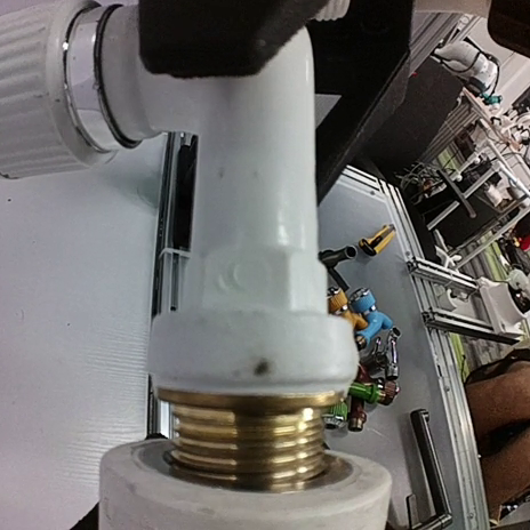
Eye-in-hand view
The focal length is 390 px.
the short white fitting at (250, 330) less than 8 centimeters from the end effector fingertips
yes
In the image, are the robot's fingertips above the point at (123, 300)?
no
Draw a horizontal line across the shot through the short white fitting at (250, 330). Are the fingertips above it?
no
